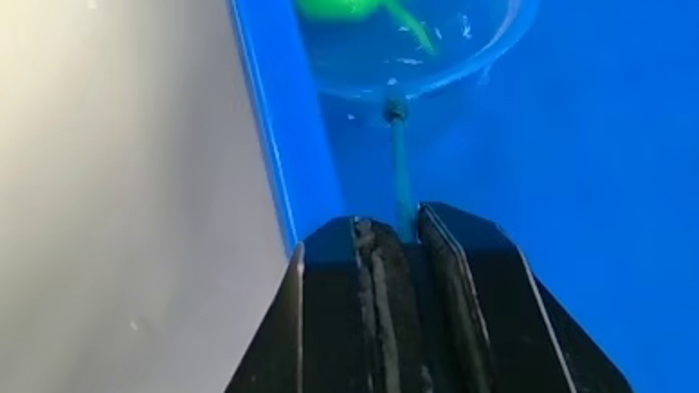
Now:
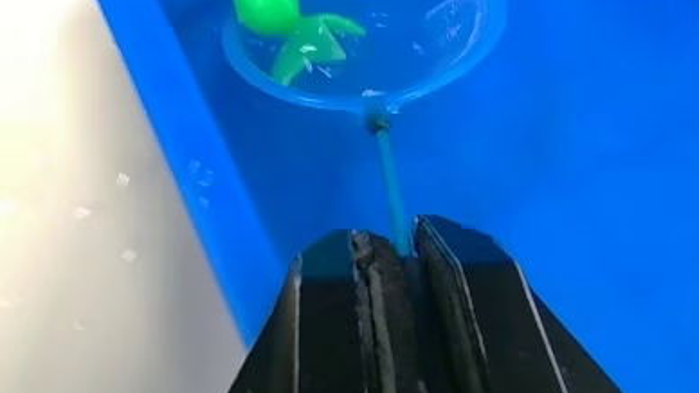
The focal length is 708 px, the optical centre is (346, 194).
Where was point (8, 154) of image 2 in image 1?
out of view
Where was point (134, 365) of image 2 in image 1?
[118, 156]
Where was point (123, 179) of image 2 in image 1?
out of view
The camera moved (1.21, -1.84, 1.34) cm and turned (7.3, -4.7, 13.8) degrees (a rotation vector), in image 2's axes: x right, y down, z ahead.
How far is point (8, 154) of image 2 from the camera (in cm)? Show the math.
Match in image 1: out of view, so can't triangulate
Depth ≈ 23.0 cm
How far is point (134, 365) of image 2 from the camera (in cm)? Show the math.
Match in image 1: (118, 156)
Lens distortion: small
Without the rotation = (118, 156) rotated by (-7.3, 4.7, -13.8) degrees = (187, 293)
Parallax in y = 293 - 365 = -72 px
Pixels from centre = 293 - 194 = 99 px
Depth = (focal length × move down - pixels from centre × move ahead) / parallax = (708 × (-1.84) - 99 × 1.34) / (-72) = (-1302.72 - 132.66) / (-72) = -1435.38 / (-72) = 19.9 cm
